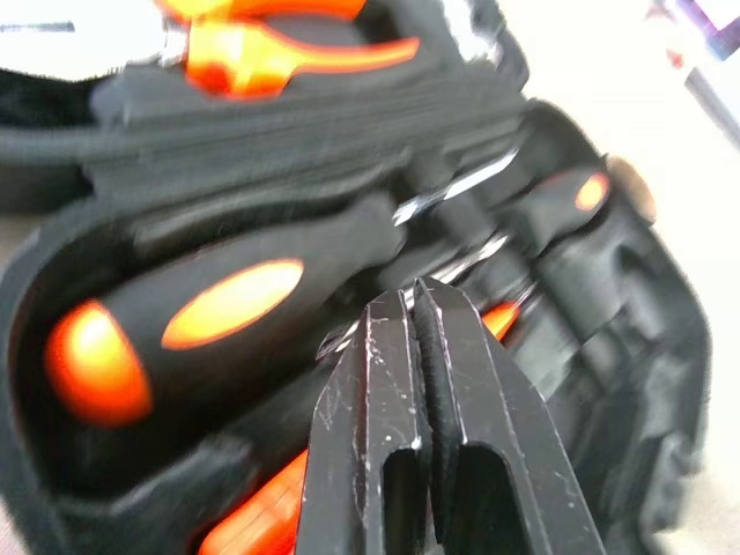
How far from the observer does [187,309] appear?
0.090 metres

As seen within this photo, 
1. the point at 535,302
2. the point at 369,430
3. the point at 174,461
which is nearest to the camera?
the point at 369,430

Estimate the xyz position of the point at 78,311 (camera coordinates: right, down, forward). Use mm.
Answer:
(-56, 6, 87)

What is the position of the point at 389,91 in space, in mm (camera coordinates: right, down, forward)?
(6, -64, 156)

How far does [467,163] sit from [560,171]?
0.075m

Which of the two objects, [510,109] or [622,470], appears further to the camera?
[510,109]

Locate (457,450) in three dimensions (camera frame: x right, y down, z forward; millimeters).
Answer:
(11, 22, 57)

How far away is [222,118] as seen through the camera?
0.362 feet

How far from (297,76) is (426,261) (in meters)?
0.067

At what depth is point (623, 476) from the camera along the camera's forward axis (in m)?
0.148

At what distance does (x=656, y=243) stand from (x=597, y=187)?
4.3 cm

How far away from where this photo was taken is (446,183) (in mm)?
160

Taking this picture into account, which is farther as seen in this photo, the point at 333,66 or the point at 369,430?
the point at 333,66

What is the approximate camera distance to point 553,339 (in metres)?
0.164

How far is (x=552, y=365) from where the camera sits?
0.514ft

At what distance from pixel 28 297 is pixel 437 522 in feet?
0.254

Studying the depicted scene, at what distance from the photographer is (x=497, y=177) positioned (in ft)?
0.616

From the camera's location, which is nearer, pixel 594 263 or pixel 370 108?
pixel 370 108

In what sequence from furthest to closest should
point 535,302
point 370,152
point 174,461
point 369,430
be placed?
point 535,302
point 370,152
point 174,461
point 369,430

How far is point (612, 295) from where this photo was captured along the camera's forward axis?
0.617 feet

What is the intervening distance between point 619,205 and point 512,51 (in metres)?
0.096

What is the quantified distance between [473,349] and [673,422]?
5.74 inches

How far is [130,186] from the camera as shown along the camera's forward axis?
0.301ft
